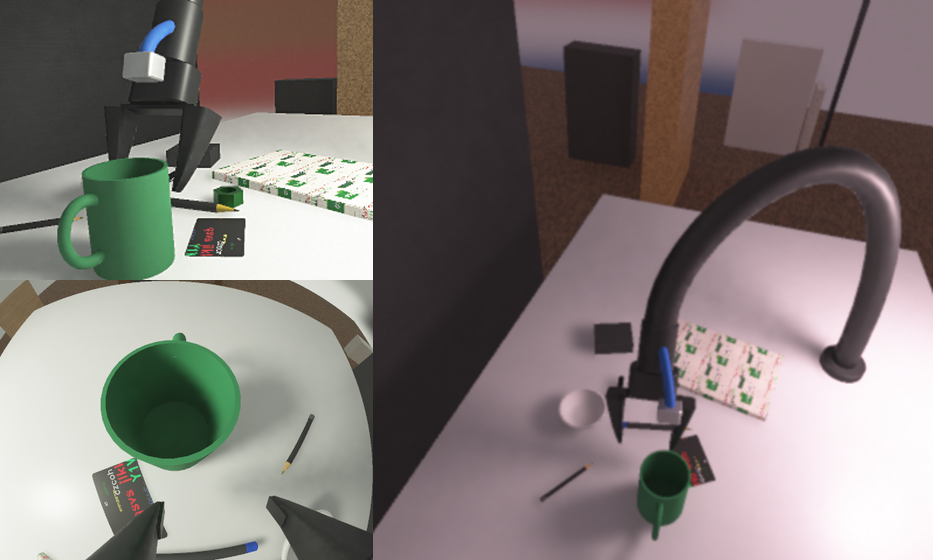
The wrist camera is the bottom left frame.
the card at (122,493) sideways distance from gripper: 8.4 cm to the left
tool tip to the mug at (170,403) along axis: 7.8 cm
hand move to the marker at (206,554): 0.3 cm to the left, 6.6 cm down, 0.7 cm forward
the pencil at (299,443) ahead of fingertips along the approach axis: 5.7 cm
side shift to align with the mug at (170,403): 3.8 cm to the left
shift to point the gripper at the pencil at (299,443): 11.0 cm to the right, 2.9 cm up
